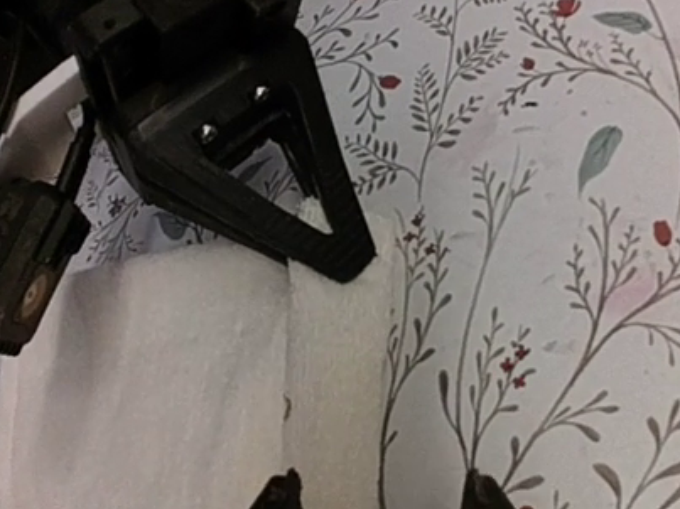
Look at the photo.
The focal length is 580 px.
What's the depth to the table at pixel <653, 147>?
[a] 158 mm
[b] 80 mm
=> a
Can you tell how far the cream towel at pixel <164, 401> is from the camera?
[a] 32 mm
[b] 59 mm
[c] 206 mm
[d] 110 mm
=> c
What's the camera depth reading for pixel <652, 31>?
[a] 86 mm
[b] 174 mm
[c] 61 mm
[d] 122 mm
=> b
Estimate how far the table at pixel <653, 147> lies from the cream towel at pixel <164, 401> in the physical scene.
[a] 361 mm
[b] 678 mm
[c] 102 mm
[d] 192 mm
=> d
Along the viewing direction, how far away is pixel <296, 408>?
[a] 45 mm
[b] 85 mm
[c] 160 mm
[d] 24 mm
=> c
Find the depth of pixel <81, 142>.
[a] 90 mm
[b] 652 mm
[c] 337 mm
[d] 174 mm
=> d
